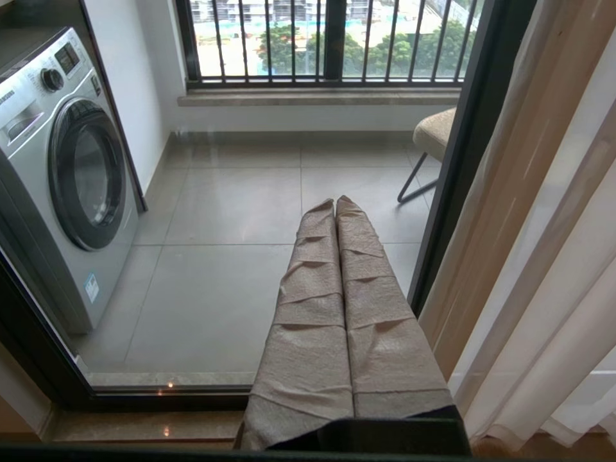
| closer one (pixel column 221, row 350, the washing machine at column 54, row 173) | the washing machine at column 54, row 173 |
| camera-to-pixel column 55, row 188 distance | 1.09m |
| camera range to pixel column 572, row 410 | 1.03m |
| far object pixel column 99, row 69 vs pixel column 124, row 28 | pixel column 124, row 28 |
